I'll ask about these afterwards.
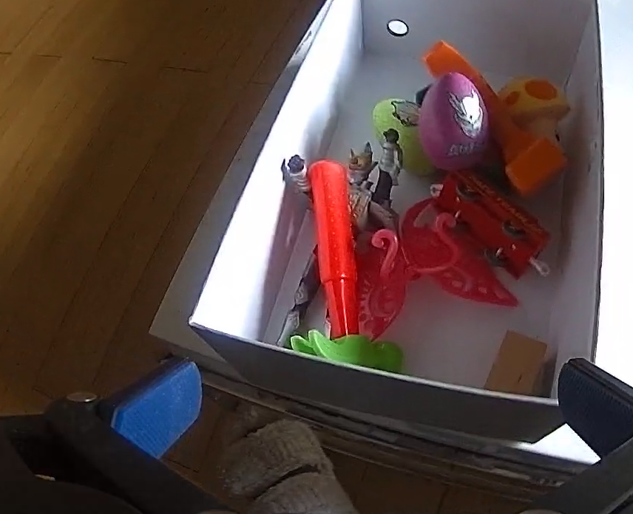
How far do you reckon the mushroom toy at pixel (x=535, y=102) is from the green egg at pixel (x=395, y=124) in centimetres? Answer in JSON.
{"answer_cm": 10.7}

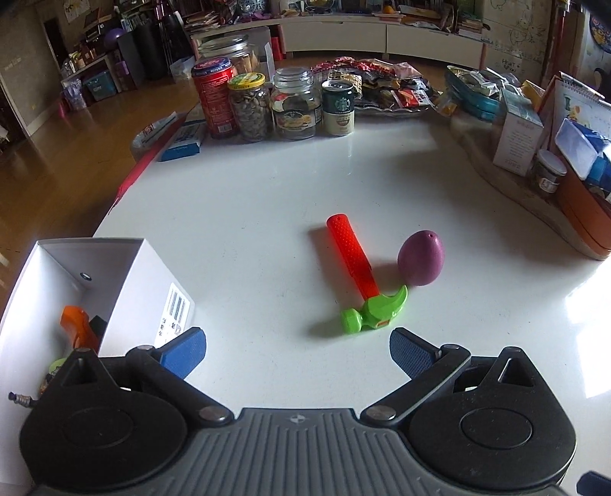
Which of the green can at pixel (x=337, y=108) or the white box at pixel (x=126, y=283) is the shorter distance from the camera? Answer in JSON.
{"answer": "white box"}

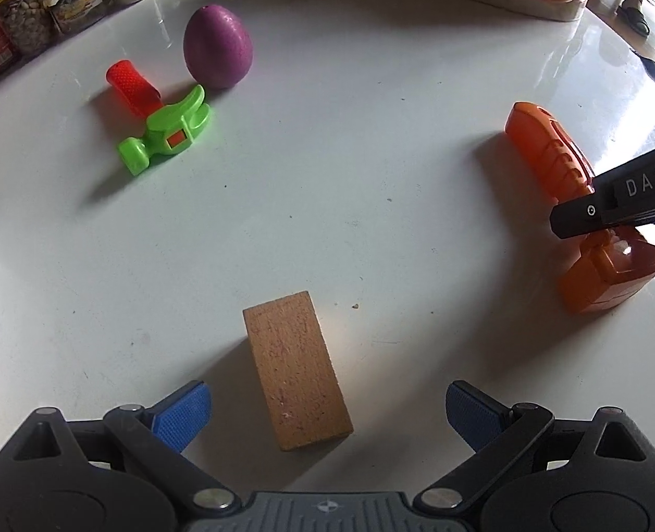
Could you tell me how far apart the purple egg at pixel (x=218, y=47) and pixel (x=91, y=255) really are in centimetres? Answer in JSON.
{"answer_cm": 15.6}

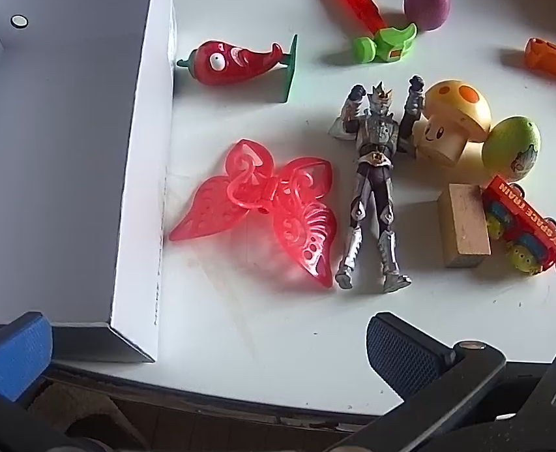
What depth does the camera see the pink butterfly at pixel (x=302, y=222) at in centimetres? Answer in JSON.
{"answer_cm": 36.5}

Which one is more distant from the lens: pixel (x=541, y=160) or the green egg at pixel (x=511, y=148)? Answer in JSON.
{"answer": "pixel (x=541, y=160)"}

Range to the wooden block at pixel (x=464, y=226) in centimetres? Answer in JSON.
{"answer_cm": 35.5}

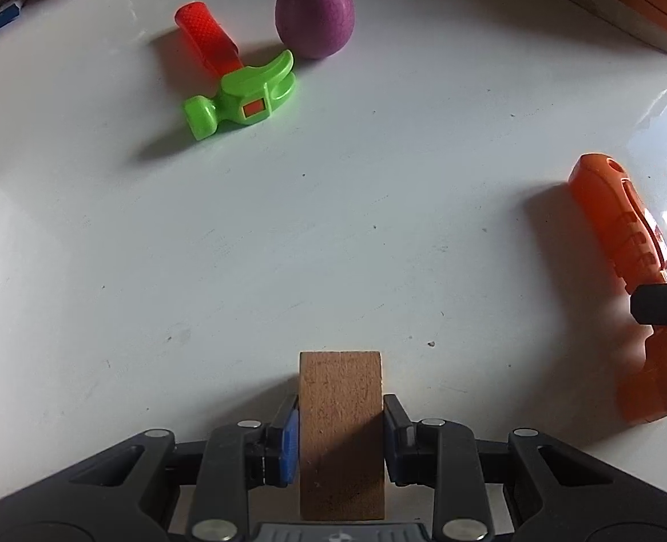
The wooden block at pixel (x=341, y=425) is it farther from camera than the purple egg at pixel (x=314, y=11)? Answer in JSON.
{"answer": false}

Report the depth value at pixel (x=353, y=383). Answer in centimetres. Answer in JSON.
{"answer_cm": 13.4}

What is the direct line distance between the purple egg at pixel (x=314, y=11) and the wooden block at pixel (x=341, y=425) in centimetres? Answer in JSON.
{"answer_cm": 21.6}

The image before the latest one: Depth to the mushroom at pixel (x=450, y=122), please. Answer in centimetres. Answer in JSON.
{"answer_cm": 37.4}

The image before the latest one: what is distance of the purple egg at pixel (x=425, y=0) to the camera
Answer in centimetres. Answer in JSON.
{"answer_cm": 43.6}

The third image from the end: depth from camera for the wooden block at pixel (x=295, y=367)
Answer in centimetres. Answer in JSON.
{"answer_cm": 14.4}

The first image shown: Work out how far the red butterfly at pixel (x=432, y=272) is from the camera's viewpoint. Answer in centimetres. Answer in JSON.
{"answer_cm": 36.5}

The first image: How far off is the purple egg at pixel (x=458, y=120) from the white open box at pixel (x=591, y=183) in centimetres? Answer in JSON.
{"answer_cm": 9.7}

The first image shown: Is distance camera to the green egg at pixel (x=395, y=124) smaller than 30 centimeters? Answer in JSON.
{"answer": false}

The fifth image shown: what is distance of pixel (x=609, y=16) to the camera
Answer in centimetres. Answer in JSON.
{"answer_cm": 29.2}

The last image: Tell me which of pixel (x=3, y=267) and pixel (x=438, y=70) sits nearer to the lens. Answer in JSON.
{"answer": "pixel (x=3, y=267)"}

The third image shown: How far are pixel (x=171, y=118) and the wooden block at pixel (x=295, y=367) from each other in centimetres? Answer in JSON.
{"answer_cm": 17.5}

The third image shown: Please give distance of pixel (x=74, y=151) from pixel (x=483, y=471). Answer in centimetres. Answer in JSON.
{"answer_cm": 32.7}

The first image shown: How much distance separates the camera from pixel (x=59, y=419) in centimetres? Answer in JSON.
{"answer_cm": 8.8}

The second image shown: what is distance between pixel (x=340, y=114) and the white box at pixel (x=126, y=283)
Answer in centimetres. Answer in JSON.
{"answer_cm": 41.6}

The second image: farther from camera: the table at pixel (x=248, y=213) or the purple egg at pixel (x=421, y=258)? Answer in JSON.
{"answer": "table"}

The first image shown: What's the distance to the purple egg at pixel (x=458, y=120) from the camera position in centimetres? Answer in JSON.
{"answer_cm": 34.4}

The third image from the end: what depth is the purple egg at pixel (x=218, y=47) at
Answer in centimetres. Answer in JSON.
{"answer_cm": 22.2}

